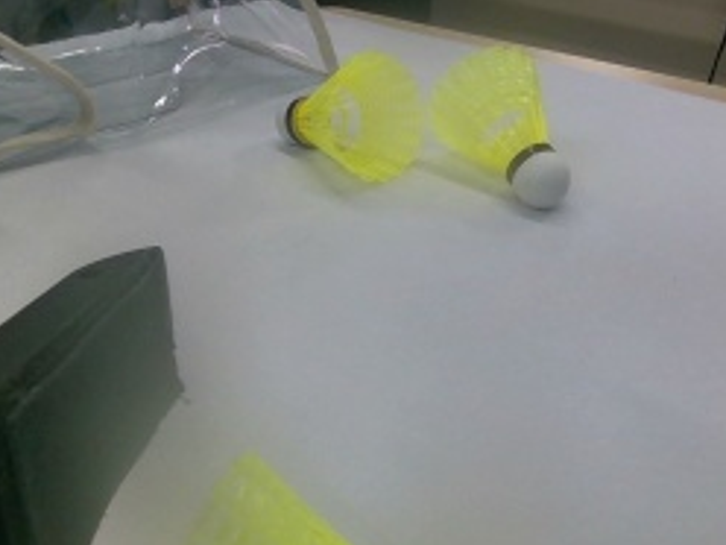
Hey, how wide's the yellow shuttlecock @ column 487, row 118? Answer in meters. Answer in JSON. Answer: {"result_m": 0.05}
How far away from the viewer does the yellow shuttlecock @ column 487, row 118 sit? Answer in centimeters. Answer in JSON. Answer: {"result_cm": 31}
